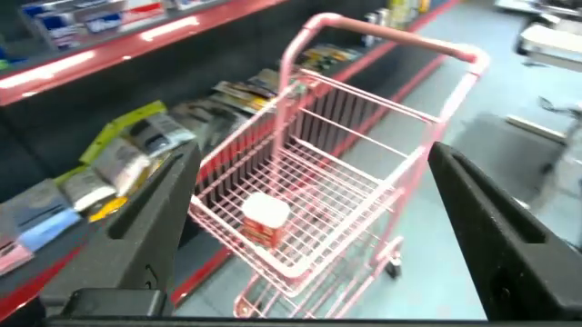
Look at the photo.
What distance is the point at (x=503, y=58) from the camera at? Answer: The point at (x=503, y=58) sits about 239.1 centimetres away.
